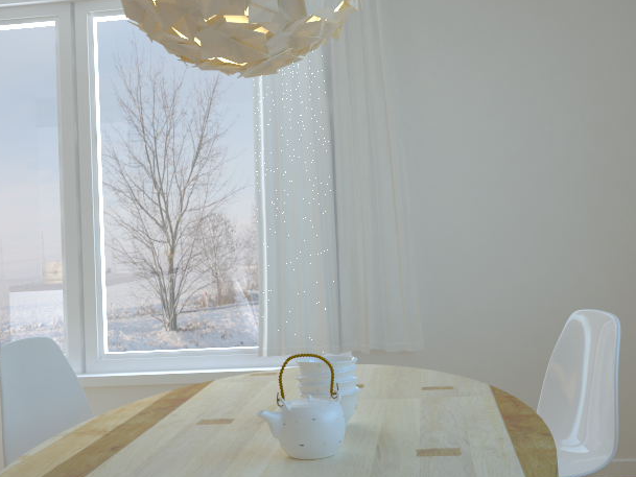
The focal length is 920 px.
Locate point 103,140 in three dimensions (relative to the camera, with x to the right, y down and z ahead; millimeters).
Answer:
(-1109, -507, 4744)

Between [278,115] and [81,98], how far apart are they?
1073 mm

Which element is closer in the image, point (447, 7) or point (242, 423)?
point (242, 423)

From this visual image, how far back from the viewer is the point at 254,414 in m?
2.48

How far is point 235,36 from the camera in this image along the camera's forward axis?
6.82 ft

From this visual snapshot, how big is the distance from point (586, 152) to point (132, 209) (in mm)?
2265

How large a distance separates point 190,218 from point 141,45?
0.94 meters

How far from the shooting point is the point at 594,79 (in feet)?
14.3

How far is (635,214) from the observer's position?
4.36 m

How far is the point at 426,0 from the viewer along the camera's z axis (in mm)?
4452

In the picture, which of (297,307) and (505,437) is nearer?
(505,437)

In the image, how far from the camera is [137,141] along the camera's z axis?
4.72 m

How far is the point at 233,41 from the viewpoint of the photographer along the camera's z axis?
6.85 feet

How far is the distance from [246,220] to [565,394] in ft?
6.81

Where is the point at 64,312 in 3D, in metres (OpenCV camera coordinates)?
(-1.30, 0.37, 4.76)

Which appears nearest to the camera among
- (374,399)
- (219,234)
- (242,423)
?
(242,423)

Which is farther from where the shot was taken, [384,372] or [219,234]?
[219,234]

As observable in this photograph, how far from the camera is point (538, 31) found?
14.4ft

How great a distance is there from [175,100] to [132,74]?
0.90 feet

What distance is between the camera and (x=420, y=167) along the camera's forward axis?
4468 mm

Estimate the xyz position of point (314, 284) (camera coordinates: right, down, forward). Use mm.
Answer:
(-16, 213, 4417)

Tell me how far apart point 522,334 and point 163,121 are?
2062mm

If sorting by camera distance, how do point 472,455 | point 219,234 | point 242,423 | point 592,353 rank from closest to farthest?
point 472,455
point 242,423
point 592,353
point 219,234
